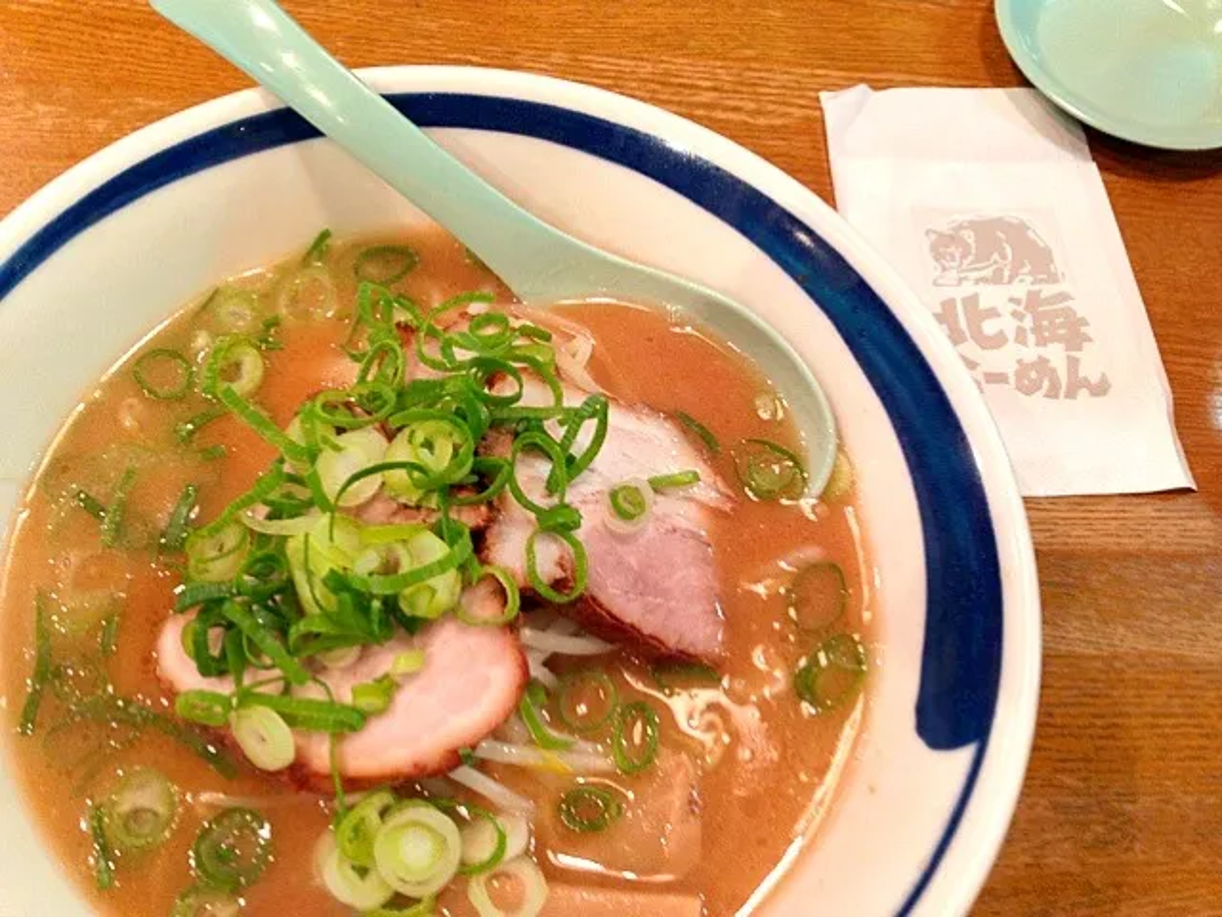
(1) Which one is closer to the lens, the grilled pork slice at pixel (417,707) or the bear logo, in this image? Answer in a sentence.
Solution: Of the grilled pork slice at pixel (417,707) and the bear logo, the lower depth value goes to the grilled pork slice.
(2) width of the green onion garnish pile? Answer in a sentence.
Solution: Measured across, the green onion garnish pile comes to 8 centimetres.
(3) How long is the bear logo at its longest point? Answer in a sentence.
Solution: The maximum extent of the bear logo is roughly 3 centimetres.
